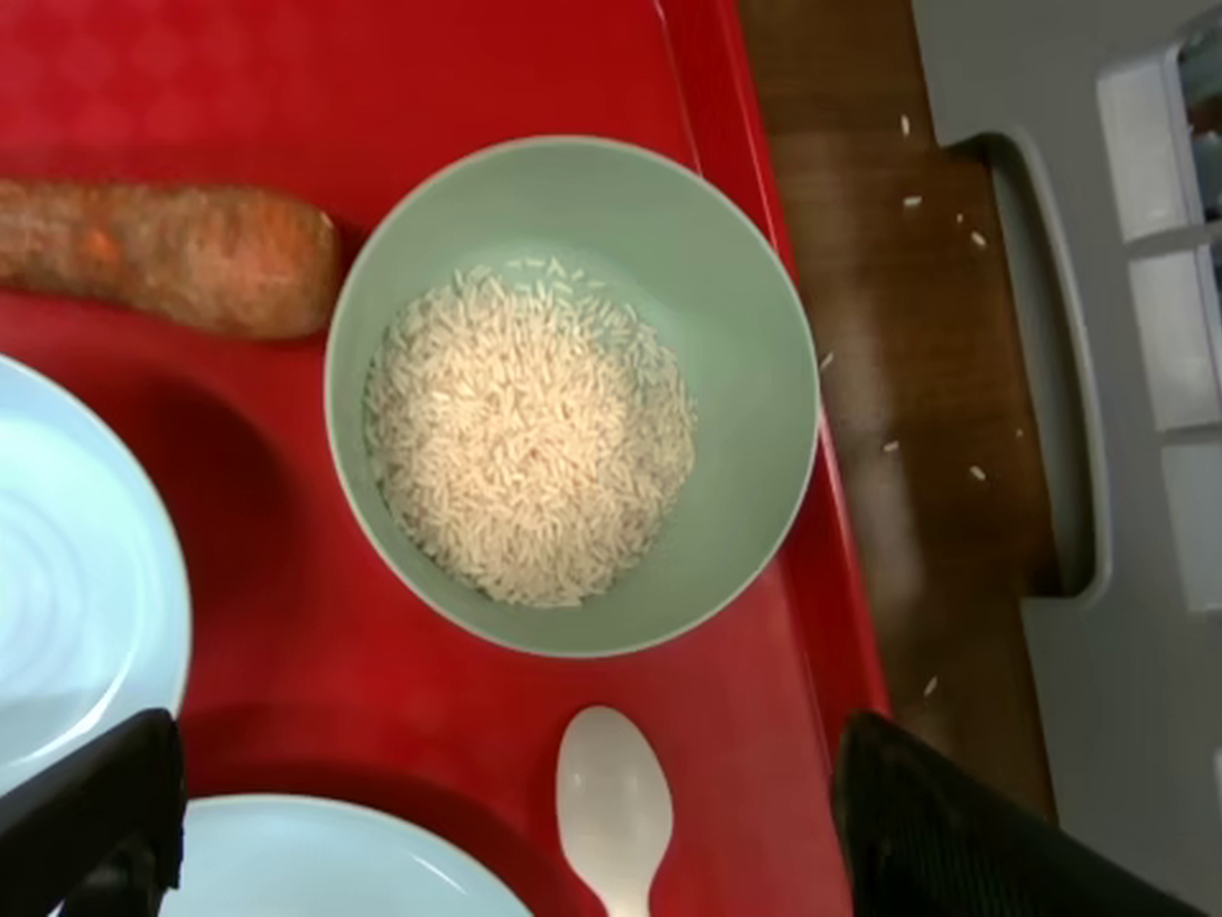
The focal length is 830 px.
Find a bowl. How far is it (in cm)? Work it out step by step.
Pixel: (584, 202)
Opposite edges: (571, 138), (571, 655)
Apparent span = 655 − 138 = 517 px
Actual span ≈ 12.0 cm
Depth = focal length × actual span ÷ apparent span = 830 × 12.0 ÷ 517 = 19.3 cm
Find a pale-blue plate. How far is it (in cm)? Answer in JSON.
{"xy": [291, 854], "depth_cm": 21.2}
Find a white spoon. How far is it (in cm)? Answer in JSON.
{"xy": [612, 780], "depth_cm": 23.2}
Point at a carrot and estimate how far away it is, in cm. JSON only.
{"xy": [204, 255], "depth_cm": 18.2}
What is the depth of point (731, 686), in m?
0.249
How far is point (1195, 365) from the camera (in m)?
0.218
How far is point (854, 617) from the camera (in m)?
0.243
